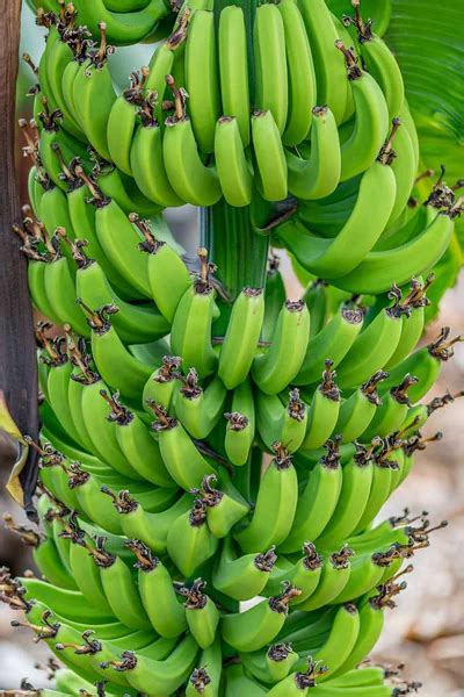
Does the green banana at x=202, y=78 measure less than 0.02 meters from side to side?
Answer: no
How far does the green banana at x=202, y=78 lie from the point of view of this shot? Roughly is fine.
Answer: approximately 1.4 meters
